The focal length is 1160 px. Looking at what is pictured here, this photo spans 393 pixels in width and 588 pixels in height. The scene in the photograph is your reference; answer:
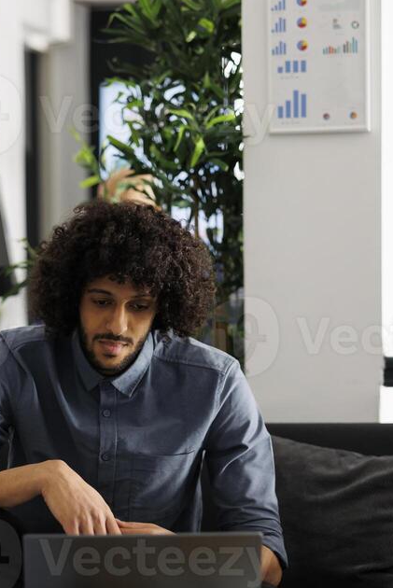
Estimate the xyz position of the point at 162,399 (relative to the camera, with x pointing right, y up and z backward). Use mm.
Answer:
(-61, -190, -2090)

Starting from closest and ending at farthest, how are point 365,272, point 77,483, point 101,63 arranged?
1. point 77,483
2. point 365,272
3. point 101,63

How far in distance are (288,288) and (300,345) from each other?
0.15 metres

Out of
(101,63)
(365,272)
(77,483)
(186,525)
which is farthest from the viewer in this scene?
(101,63)

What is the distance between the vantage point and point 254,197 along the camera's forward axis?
2948mm

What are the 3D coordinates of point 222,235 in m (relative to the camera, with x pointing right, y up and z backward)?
(0.07, 0.16, -3.23)

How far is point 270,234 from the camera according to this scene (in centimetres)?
294

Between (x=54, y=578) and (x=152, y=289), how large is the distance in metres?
0.75

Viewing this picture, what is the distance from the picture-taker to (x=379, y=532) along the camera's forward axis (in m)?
2.39

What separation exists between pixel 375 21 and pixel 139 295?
1197 millimetres

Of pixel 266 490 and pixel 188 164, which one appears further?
pixel 188 164

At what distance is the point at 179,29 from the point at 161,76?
0.45 feet

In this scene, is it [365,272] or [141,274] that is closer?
[141,274]

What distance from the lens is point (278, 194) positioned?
9.63ft

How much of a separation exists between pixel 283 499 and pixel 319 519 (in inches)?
3.5

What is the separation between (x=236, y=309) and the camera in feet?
10.5

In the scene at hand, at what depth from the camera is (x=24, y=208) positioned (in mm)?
7077

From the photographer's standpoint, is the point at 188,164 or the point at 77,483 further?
the point at 188,164

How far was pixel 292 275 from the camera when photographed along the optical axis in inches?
115

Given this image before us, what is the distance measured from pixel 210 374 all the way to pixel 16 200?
16.1 feet

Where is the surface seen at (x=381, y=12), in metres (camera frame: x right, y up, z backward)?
(0.45, 0.69, -2.89)

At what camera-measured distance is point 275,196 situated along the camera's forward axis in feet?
9.64

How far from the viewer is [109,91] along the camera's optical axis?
756cm
